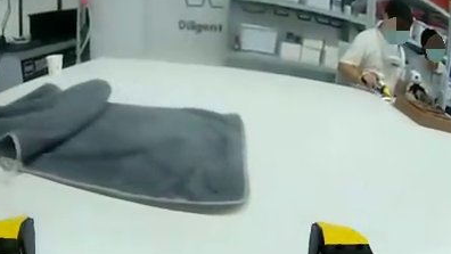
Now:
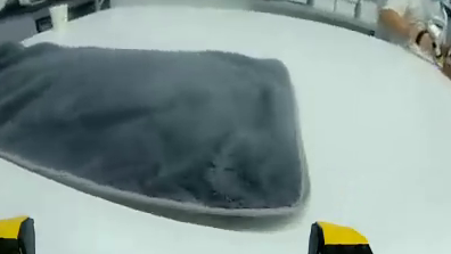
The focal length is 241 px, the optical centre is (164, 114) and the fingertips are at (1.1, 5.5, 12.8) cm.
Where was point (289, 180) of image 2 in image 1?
[237, 188]
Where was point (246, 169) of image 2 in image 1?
[210, 182]
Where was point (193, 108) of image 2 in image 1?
[175, 148]
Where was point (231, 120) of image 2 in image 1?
[201, 155]
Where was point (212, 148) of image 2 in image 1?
[189, 171]
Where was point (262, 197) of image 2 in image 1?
[220, 197]
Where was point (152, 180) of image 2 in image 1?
[152, 188]
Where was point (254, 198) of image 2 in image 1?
[215, 198]
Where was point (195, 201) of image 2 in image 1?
[180, 198]
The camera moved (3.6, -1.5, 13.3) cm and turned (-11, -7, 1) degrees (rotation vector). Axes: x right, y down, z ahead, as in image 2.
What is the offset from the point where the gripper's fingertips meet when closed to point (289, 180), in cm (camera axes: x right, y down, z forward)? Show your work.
In image 1: (237, 188)
Lens distortion: large, but it mostly cancels out here
With the camera's turn undone = (237, 188) rotated by (11, 7, -1) degrees = (268, 140)
Shift in y = 140 - 180 = -40 px
Pixels from centre = 140 - 114 = 26 px
Depth = (focal length * move down - pixels from centre * move ahead) / shift = (241 * (-1.5) - 26 * 13.3) / (-40) = (-361.5 - 345.8) / (-40) = -707.3 / (-40) = 17.7 cm
Right of the camera ~ 10.5 cm
Down from the camera ~ 5.6 cm
Offset = (right, down, depth) - fingertips = (10.5, 5.6, 17.7) - (1.1, 5.5, 12.8) = (9.4, 0.1, 4.9) cm
Between the fingers? no
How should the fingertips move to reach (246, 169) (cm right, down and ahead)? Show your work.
In image 1: (210, 182)
Lens distortion: small
With the camera's turn undone = (210, 182) rotated by (11, 7, -1) degrees = (240, 134)
Shift in y = 134 - 169 = -35 px
Pixels from centre = 134 - 114 = 20 px
Depth = (focal length * move down - pixels from centre * move ahead) / shift = (241 * (-1.5) - 20 * 13.3) / (-35) = (-361.5 - 266) / (-35) = -627.5 / (-35) = 17.9 cm
Right of the camera ~ 6.5 cm
Down from the camera ~ 4.3 cm
Offset = (right, down, depth) - fingertips = (6.5, 4.3, 17.9) - (1.1, 5.5, 12.8) = (5.4, -1.2, 5.1) cm
Between the fingers? no
